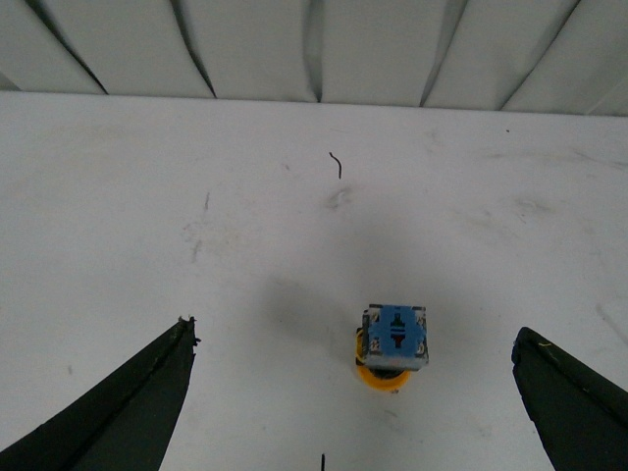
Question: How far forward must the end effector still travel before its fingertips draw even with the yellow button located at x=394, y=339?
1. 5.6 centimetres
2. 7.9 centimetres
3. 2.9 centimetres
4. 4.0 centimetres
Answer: 2

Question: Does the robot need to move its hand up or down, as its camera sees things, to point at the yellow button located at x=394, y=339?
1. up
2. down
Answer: 2

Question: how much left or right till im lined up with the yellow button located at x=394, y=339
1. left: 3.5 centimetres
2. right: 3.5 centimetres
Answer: 2

